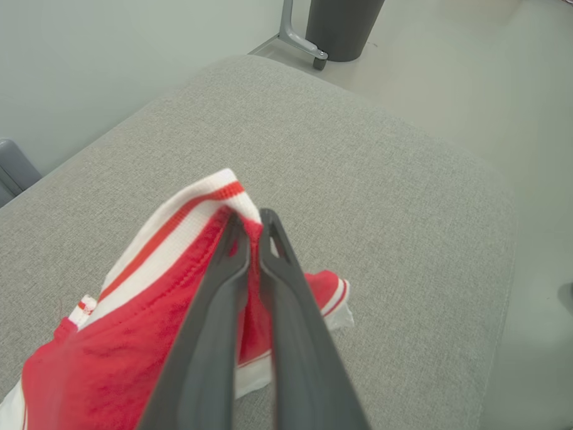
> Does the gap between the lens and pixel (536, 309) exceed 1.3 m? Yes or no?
no
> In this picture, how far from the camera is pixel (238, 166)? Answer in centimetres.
approx. 36.3 cm
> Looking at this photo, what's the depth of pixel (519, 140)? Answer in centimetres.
approx. 111.0 cm
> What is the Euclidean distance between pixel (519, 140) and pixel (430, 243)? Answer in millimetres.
approx. 1013 mm
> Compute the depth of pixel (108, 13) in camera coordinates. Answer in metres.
approx. 0.524 m
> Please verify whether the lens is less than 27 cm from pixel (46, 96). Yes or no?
no
